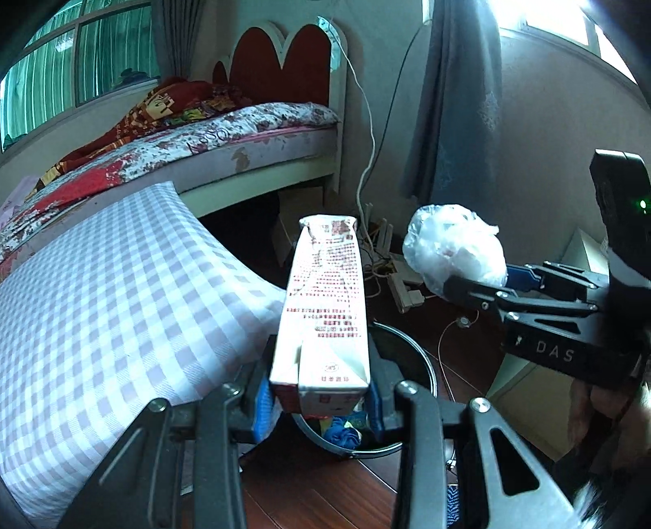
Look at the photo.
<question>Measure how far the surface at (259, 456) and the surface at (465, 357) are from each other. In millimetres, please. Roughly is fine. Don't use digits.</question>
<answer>Six hundred thirty millimetres</answer>
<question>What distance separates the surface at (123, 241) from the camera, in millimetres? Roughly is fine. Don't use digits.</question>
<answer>Two hundred eighty-eight millimetres</answer>
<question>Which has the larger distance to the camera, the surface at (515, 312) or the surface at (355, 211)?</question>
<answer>The surface at (355, 211)</answer>
